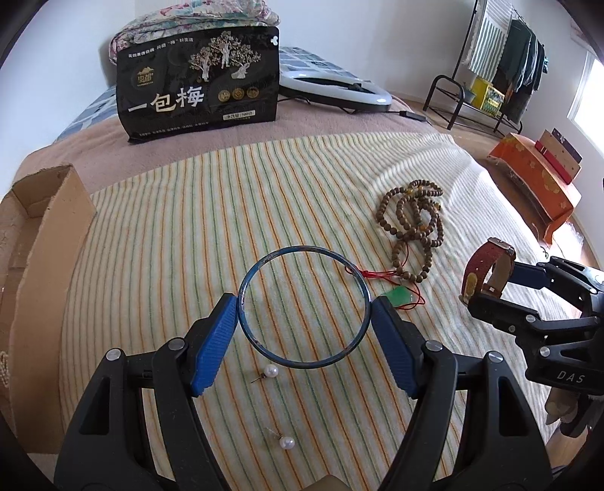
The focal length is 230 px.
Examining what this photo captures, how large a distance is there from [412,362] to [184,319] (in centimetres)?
13.5

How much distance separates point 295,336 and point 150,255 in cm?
12.9

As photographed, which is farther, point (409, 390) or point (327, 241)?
point (327, 241)

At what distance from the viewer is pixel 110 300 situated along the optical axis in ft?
0.422

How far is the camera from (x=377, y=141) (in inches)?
11.87

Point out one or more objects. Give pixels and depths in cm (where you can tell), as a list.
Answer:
- striped towel (189,227): 17.9 cm
- thin blue metal bangle (304,307)
- open cardboard box (38,242)

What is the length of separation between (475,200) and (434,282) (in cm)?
18.4

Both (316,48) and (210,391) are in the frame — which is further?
(316,48)

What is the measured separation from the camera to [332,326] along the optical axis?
0.478ft

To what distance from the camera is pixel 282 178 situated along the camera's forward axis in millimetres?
226

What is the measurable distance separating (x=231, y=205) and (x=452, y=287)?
211 millimetres

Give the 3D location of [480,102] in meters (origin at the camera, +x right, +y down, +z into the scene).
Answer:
(1.520, -1.161, 1.280)

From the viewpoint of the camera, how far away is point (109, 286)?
135mm

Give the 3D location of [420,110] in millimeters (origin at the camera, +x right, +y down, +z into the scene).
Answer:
(969, -1051, 1517)

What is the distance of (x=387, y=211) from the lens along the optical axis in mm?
216

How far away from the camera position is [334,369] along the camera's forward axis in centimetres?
12.8

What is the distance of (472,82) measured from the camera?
1277mm

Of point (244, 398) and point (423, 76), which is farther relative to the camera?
point (423, 76)
